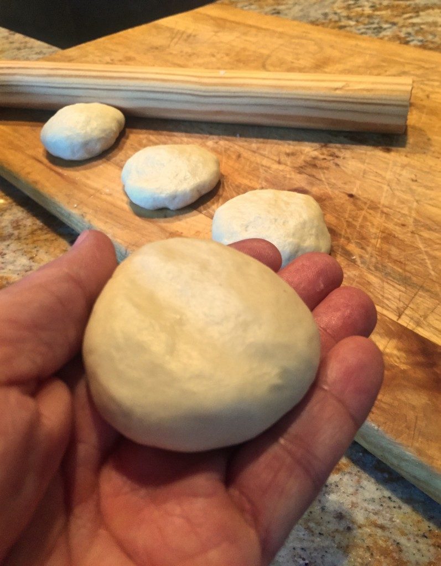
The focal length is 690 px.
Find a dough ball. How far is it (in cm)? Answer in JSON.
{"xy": [196, 346], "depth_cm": 21.1}
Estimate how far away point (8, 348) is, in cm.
20.7
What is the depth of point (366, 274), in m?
0.30
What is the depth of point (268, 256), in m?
0.27
